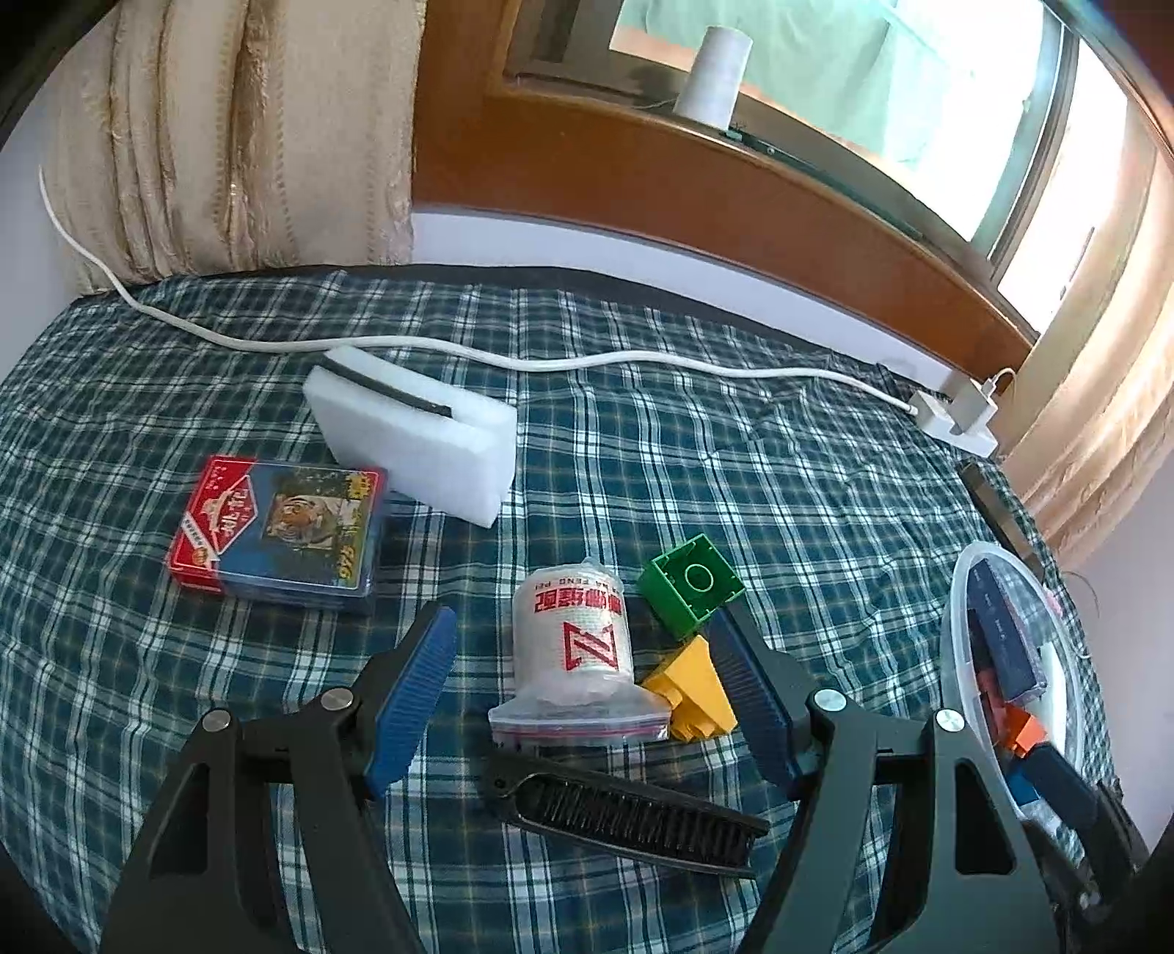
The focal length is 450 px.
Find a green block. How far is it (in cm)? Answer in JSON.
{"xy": [690, 583], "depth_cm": 17.0}
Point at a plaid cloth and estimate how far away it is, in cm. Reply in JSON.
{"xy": [660, 455], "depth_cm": 24.5}
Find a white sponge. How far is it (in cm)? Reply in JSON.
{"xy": [414, 440], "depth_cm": 15.1}
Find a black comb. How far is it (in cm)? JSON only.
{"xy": [624, 807], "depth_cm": 11.5}
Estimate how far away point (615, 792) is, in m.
0.12
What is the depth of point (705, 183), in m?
0.31
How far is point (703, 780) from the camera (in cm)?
13.6
